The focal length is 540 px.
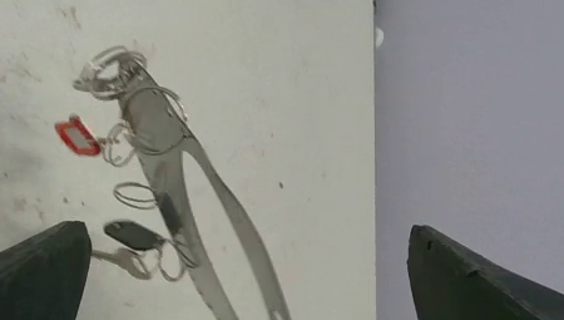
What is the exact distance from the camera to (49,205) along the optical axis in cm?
34.2

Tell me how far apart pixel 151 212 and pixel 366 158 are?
1.592ft

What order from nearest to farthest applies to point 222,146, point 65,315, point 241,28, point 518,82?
1. point 65,315
2. point 222,146
3. point 241,28
4. point 518,82

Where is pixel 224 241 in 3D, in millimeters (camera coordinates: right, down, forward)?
(-53, 76, 504)

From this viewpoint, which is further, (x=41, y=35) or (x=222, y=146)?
(x=222, y=146)

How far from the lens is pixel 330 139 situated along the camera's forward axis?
28.83 inches

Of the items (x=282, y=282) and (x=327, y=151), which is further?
(x=327, y=151)

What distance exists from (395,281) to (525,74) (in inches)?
15.18

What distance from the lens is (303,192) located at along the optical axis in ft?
2.147

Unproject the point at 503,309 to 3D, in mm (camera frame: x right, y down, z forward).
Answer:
(36, 25, 90)

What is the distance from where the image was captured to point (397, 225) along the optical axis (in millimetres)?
903

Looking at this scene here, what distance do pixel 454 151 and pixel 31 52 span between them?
0.701m

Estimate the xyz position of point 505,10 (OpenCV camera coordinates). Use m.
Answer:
(0.365, -0.243, 0.900)

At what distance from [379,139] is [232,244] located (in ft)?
1.651

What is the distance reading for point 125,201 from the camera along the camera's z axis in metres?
0.400

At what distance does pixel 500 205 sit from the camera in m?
0.832

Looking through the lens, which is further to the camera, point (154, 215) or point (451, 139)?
point (451, 139)

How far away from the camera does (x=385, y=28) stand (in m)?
1.004

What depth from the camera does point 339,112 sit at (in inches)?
30.31

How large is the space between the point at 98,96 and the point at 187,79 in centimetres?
10.6

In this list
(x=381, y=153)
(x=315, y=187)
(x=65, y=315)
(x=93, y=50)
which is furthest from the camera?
(x=381, y=153)

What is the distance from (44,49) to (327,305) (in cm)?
46.8

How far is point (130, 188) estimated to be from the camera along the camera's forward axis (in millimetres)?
406
